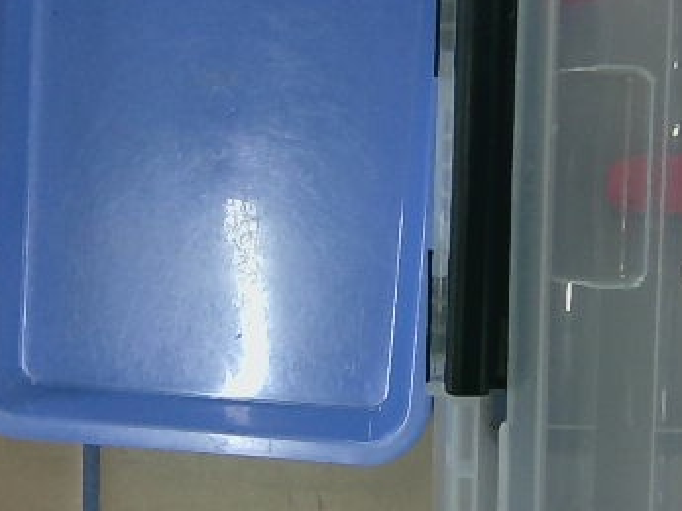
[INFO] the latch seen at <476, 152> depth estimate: 33.5 cm
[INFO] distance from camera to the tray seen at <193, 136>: 52.1 cm
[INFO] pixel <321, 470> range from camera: 54.1 cm
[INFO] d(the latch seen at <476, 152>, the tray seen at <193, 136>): 23.1 cm
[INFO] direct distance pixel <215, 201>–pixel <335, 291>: 8.5 cm
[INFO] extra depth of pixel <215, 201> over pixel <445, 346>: 17.4 cm
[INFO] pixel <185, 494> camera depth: 55.2 cm
